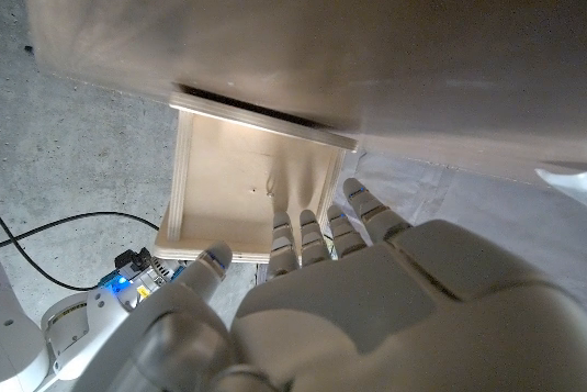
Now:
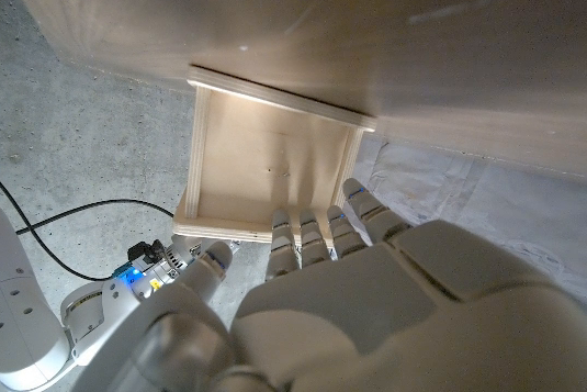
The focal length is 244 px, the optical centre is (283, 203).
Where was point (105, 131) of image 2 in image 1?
[86, 141]
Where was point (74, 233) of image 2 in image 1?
[49, 247]
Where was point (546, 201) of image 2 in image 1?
[508, 205]
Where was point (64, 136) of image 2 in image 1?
[41, 147]
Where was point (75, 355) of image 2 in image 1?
[57, 368]
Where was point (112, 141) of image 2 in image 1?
[92, 151]
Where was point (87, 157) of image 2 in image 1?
[65, 168]
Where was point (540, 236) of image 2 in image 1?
[503, 238]
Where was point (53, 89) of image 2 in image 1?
[30, 99]
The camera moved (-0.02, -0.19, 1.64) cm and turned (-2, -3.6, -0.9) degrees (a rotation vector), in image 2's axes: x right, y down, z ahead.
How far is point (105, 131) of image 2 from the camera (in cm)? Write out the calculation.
Match in image 1: (86, 141)
Lens distortion: small, but non-square pixels can throw off triangulation
Depth by eye ≈ 78.2 cm
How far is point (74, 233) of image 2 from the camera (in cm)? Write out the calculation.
Match in image 1: (49, 247)
Lens distortion: small
Without the rotation = (49, 247) rotated by (2, 3.6, 0.9) degrees = (77, 233)
Parallax in x = 77 - 74 = 3 px, too small to triangulate
Depth by eye ≈ 80.8 cm
